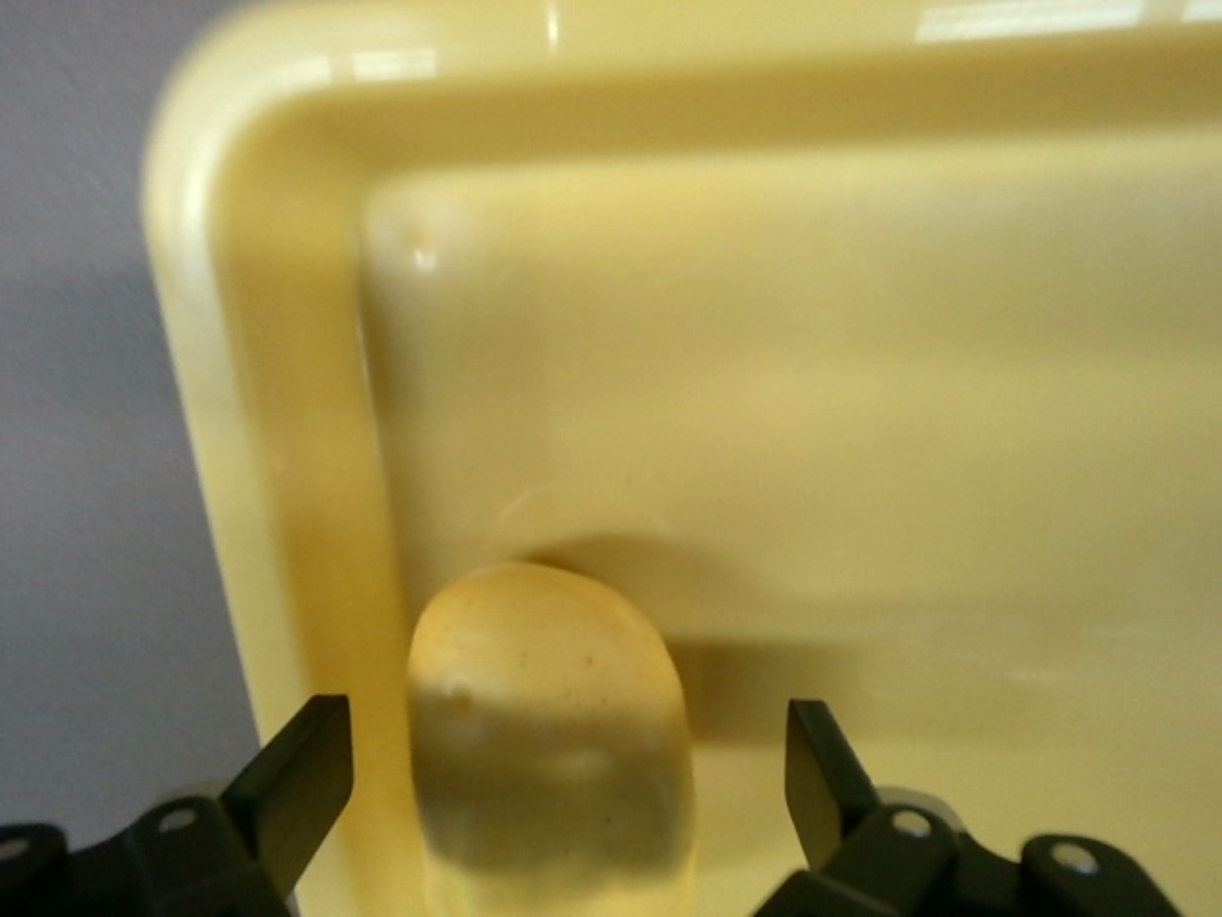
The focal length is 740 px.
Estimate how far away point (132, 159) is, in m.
0.16
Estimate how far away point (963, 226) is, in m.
0.15
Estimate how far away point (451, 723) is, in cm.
14.7
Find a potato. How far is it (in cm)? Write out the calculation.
Position in the image: (552, 738)
Opposite edges: (409, 739), (690, 739)
Size in the image = 690 - 409 = 281 px
Real size ≈ 5.9 cm
Depth = focal length × real size / size in the image = 740 × 5.9 / 281 = 15.5 cm
